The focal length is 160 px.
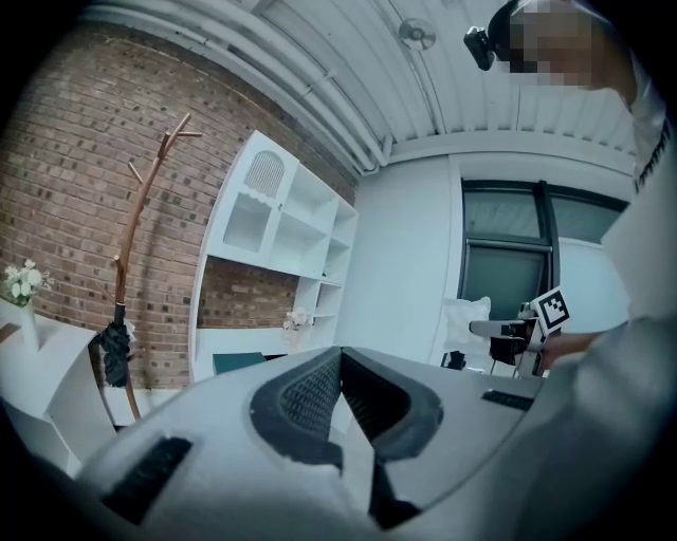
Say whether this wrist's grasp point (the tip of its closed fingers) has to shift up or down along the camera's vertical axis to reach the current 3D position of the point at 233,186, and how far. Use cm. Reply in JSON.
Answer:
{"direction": "up", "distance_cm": 42.0}

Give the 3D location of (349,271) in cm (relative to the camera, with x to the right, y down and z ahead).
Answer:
(11.6, 1.4, 168.8)

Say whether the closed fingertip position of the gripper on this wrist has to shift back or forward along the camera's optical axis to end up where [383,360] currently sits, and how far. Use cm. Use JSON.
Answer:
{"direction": "back", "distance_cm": 2.4}

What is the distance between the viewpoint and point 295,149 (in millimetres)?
1128

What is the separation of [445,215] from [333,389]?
5.191ft

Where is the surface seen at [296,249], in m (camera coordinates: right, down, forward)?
(-0.318, -0.151, 1.184)

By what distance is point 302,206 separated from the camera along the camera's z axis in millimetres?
1171

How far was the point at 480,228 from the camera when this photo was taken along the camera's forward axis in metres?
1.23

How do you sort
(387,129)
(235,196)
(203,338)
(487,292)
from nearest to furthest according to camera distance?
1. (235,196)
2. (203,338)
3. (487,292)
4. (387,129)

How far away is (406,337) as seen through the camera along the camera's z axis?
1.22m

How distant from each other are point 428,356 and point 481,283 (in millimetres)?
812

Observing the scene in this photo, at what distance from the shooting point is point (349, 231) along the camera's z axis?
136.2 cm

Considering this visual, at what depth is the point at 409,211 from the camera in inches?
56.23

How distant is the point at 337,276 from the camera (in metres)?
1.32

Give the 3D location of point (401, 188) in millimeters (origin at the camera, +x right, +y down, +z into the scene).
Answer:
(665, -863, 1527)

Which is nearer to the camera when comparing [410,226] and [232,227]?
[232,227]

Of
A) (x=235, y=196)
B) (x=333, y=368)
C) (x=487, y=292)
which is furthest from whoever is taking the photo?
(x=487, y=292)

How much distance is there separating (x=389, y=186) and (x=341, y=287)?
1.25 m

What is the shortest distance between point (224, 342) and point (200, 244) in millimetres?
595

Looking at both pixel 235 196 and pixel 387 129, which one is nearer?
pixel 235 196

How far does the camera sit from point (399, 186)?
5.084 feet

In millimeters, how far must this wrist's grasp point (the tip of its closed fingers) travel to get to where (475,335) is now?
303

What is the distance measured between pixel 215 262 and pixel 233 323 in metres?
0.42

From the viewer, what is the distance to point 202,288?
76.8cm

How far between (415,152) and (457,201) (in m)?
0.71

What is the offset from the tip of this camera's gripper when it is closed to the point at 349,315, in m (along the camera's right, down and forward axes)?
(0.102, 0.408, 1.462)

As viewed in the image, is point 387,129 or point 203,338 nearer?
point 203,338
